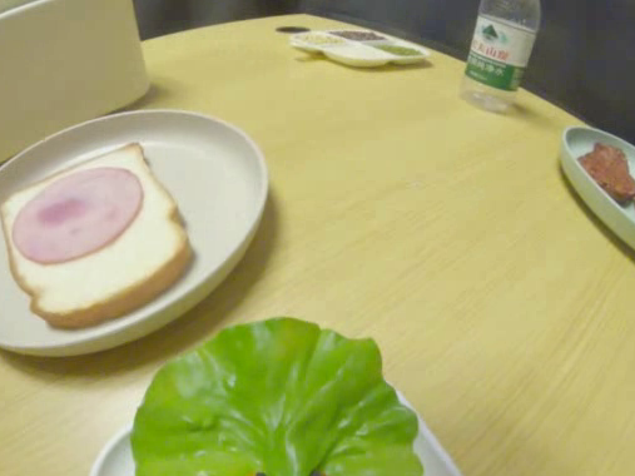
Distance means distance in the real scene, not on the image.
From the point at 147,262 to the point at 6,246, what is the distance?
0.097 metres

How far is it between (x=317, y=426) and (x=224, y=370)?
0.143 ft

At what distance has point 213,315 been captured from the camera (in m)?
0.202

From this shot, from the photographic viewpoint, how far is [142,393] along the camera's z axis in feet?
0.540

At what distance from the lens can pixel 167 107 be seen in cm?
38.3

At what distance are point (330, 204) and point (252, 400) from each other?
0.167m

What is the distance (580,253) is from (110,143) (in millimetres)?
355

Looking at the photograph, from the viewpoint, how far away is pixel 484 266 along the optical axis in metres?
0.238

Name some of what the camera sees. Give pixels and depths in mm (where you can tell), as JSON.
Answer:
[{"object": "white toaster", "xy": [16, 79], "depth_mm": 244}, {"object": "leafy greens", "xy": [276, 411], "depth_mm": 134}, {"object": "round plate", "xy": [223, 173], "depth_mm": 262}, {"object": "water bottle", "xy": [501, 35]}, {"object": "round wooden table", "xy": [486, 273], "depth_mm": 233}, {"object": "bread", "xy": [98, 261], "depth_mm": 185}]

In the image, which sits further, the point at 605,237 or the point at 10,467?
the point at 605,237

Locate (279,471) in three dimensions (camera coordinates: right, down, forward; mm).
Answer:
(-12, 89, 116)

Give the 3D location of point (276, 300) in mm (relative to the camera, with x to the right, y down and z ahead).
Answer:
(-22, 37, 213)

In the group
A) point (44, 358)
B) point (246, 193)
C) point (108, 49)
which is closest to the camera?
point (44, 358)

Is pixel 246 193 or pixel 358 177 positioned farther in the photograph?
pixel 358 177

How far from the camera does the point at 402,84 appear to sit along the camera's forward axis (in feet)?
1.433

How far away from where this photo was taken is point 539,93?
1.929ft

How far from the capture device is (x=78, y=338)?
0.499 ft

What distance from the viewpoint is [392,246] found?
24.6 cm
